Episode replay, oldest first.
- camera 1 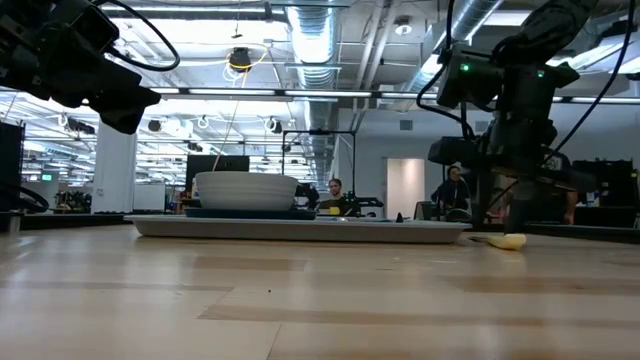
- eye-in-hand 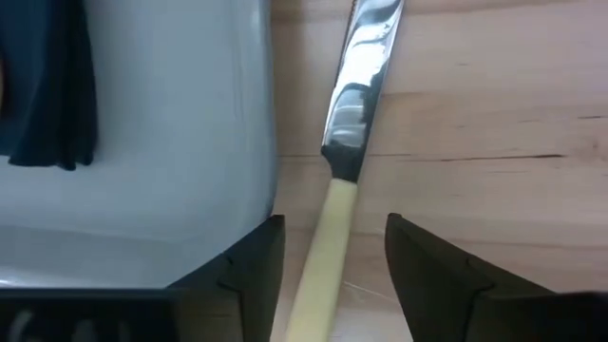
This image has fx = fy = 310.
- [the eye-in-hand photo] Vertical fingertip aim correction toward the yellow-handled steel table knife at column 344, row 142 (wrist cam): up
